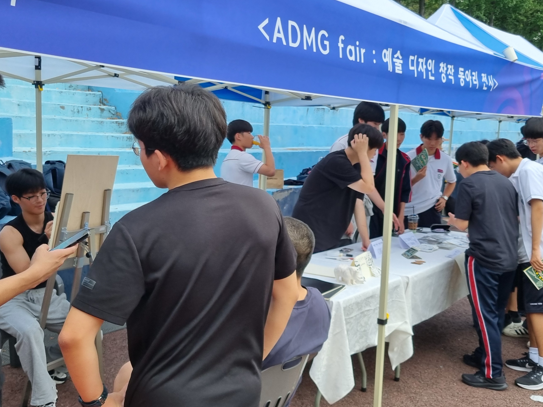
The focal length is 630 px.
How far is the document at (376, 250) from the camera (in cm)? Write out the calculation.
Edge pixels: (378, 238), (377, 259)
Actual size ≈ 14.4 cm
Size in pixels = √((378 - 377)² + (259 - 238)²) = 21 px
Depth = focal length · actual size / size in pixels = 630 · 14.4 / 21 = 432.0 cm
